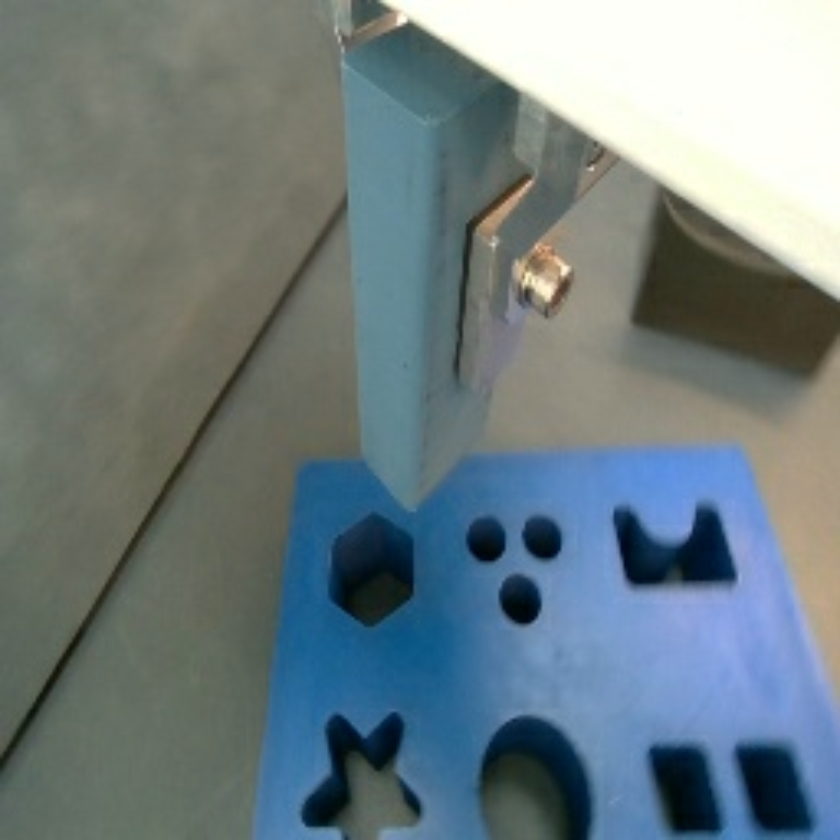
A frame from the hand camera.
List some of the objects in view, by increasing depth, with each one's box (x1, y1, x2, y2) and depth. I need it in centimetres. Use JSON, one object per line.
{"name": "blue shape sorting board", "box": [256, 446, 840, 840], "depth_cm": 22.2}
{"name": "dark brown block", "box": [633, 194, 840, 371], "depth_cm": 32.9}

